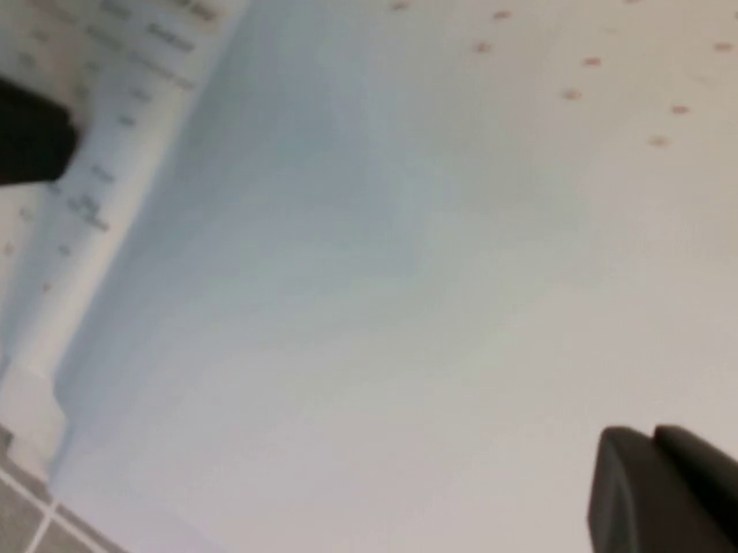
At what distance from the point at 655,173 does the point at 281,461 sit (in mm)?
134

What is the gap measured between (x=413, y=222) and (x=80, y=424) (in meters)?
0.128

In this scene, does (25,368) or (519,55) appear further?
(25,368)

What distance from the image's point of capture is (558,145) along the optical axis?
0.192 m

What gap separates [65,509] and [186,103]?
0.148 m

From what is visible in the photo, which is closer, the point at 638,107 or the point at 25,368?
the point at 638,107

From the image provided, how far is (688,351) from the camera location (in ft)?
0.616

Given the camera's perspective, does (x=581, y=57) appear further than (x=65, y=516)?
No

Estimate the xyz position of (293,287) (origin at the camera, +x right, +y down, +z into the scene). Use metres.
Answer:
(-0.021, -0.002, 0.207)

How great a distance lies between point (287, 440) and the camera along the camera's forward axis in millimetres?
208

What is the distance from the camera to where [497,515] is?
197 mm

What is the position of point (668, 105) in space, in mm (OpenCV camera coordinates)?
(82, -51, 187)

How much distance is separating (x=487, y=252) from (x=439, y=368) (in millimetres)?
36

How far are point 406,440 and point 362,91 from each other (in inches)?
4.04

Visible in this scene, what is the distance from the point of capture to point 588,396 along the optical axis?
0.192 metres

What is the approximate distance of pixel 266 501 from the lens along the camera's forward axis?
21.2 centimetres

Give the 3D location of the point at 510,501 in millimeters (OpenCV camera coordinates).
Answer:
(42, 58, 197)

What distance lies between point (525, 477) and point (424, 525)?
0.106 ft

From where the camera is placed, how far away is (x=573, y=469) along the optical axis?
0.193m

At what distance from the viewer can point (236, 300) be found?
211 mm

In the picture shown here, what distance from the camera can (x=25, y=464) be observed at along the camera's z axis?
251mm
